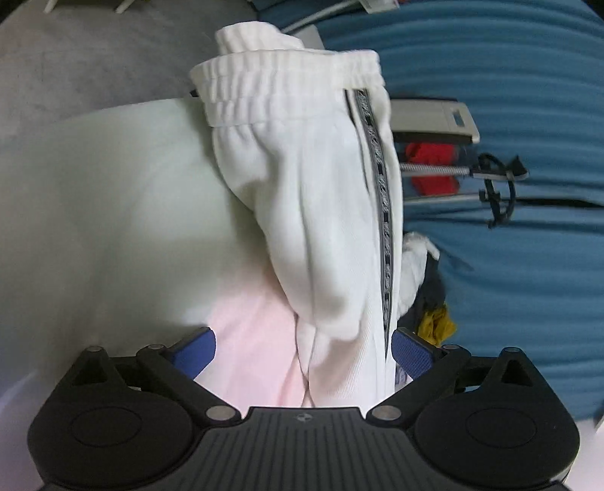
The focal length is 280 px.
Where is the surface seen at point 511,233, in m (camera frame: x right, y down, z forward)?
(1.108, -0.082, 1.196)

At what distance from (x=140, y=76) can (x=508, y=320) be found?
7.108ft

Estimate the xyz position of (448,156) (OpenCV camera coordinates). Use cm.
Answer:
(65.0, -40.9, 110.0)

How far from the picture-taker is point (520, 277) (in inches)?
48.77

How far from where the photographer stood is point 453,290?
57.41 inches

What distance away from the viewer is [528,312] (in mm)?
1258

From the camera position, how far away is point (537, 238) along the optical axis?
3.697 ft

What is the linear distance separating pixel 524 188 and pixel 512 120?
1.165 feet

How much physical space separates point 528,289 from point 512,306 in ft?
0.498

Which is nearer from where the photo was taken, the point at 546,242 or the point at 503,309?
the point at 546,242

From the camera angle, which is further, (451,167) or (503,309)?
(503,309)

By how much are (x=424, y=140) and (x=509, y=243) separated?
843 mm

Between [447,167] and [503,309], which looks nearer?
[447,167]

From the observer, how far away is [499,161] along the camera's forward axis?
102.4cm

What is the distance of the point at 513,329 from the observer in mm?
1339

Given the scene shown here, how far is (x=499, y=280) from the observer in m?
1.305

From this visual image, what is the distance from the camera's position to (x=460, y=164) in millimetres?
1139

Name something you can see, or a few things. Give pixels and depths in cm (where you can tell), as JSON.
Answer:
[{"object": "bedspread", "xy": [93, 210]}, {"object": "blue curtain", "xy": [510, 264], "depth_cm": 124.9}]
